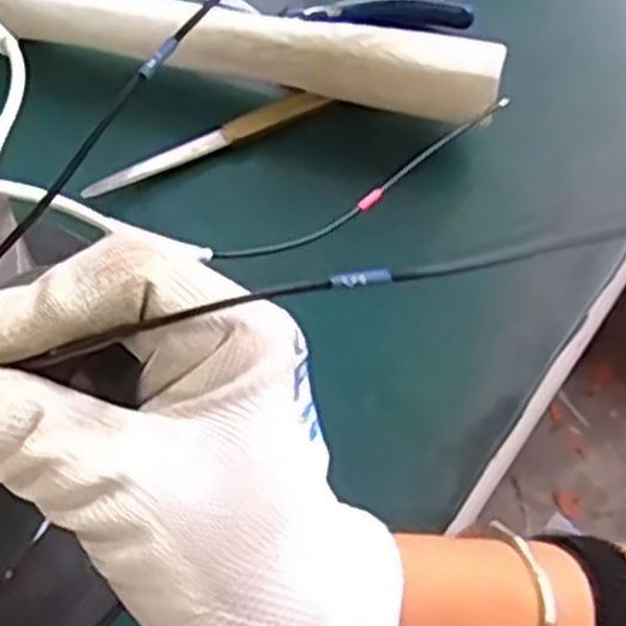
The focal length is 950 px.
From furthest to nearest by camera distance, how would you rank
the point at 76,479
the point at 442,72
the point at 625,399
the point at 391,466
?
the point at 625,399, the point at 442,72, the point at 391,466, the point at 76,479

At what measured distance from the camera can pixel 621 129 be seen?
44.5 centimetres

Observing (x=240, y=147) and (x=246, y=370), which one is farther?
(x=240, y=147)

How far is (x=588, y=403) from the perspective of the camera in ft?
4.020

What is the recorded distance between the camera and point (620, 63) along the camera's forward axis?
1.505 feet

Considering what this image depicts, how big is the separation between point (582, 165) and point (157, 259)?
28.5 cm

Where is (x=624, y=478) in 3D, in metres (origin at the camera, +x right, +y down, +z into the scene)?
(0.357, 0.190, 1.163)

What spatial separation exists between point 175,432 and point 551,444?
3.420 ft

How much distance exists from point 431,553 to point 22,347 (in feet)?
0.418

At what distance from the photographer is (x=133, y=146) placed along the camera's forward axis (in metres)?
0.432

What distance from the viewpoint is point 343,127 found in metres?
0.433

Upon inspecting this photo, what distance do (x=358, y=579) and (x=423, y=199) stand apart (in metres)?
0.234

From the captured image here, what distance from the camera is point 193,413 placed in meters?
0.210

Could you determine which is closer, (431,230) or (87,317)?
(87,317)

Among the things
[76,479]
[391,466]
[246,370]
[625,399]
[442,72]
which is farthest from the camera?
[625,399]

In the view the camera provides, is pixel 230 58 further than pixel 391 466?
Yes

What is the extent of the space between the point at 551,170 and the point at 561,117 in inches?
1.10

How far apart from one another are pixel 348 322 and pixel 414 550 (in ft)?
0.479

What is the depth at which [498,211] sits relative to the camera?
42.8 centimetres

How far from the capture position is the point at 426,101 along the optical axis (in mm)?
416

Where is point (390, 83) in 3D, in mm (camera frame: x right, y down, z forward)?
(33, -100, 412)

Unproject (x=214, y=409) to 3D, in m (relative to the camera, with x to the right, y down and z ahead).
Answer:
(-0.022, 0.021, 0.211)

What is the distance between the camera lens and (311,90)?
0.429m
